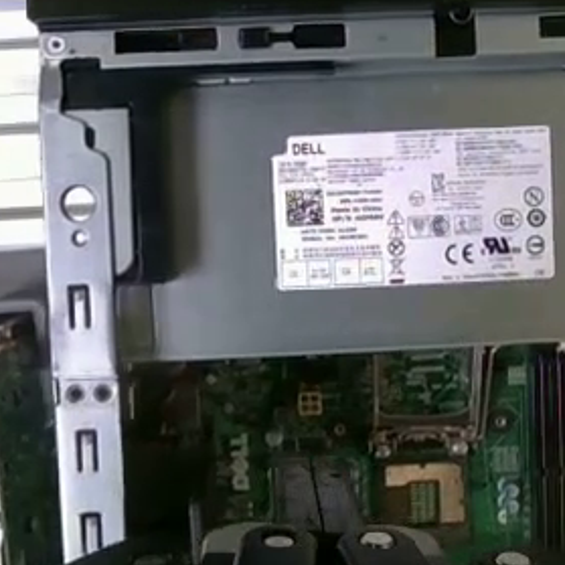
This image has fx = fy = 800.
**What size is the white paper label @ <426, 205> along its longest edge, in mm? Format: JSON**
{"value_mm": 77}

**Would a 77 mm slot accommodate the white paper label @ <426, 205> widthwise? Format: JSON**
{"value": true}

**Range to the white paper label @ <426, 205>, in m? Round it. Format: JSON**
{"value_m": 0.22}

